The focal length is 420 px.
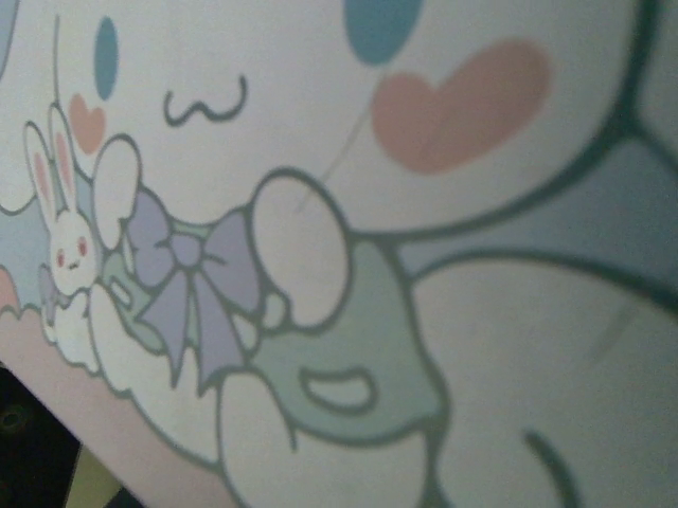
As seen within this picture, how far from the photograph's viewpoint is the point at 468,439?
0.039 metres
